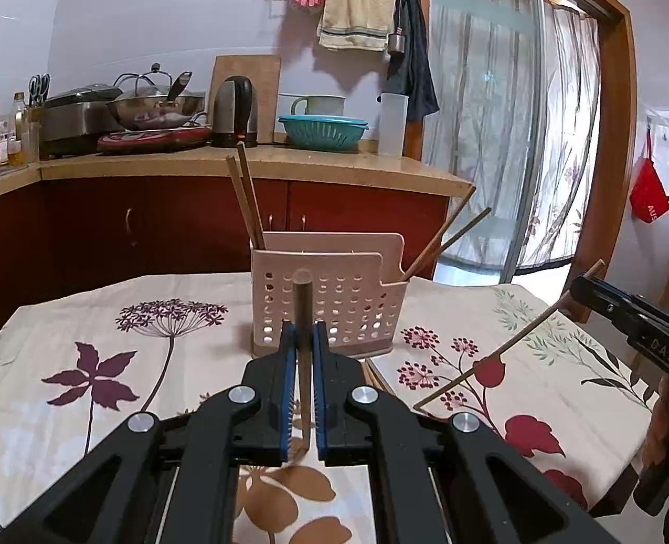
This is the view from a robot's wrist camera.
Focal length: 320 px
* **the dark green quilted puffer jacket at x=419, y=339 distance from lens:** not in the image
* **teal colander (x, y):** x=324, y=130
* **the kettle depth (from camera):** 84 centimetres
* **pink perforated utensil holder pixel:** x=331, y=302
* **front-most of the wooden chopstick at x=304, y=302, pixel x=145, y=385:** the wooden chopstick at x=304, y=302
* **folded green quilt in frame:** no
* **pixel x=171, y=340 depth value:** 38 centimetres
